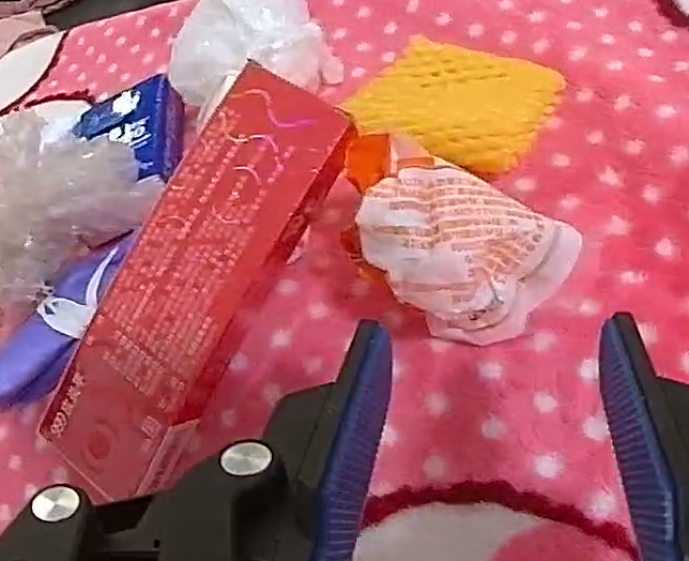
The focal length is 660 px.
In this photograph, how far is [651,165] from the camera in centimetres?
19.9

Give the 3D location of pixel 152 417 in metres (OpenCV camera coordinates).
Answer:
(-0.056, 0.040, 0.183)

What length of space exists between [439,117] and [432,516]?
139 mm

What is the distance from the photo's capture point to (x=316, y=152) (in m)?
0.180

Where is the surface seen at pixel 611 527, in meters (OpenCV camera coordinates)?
(0.062, 0.064, 0.147)

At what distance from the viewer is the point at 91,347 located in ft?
0.626

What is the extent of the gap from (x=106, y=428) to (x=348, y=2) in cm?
23.3

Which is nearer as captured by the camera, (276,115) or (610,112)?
(276,115)

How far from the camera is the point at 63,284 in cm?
24.1

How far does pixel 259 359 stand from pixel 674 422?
15.3cm

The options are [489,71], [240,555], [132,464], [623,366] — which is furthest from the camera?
[489,71]

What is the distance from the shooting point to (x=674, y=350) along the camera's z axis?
0.165 metres

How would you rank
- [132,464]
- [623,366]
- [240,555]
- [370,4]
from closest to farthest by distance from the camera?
[240,555] < [623,366] < [132,464] < [370,4]

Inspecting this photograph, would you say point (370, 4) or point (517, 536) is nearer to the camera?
point (517, 536)

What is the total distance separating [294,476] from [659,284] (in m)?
0.139

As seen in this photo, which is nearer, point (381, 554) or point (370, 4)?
point (381, 554)

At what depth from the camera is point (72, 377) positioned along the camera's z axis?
0.191m

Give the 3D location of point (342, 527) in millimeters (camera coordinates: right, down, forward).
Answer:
(-2, 34, 87)

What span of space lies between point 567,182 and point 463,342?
6.9 centimetres

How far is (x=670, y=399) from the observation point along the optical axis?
0.091 metres

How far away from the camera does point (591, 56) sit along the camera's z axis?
0.236m

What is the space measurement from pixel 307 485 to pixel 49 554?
0.114 feet

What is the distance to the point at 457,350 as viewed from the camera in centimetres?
19.4
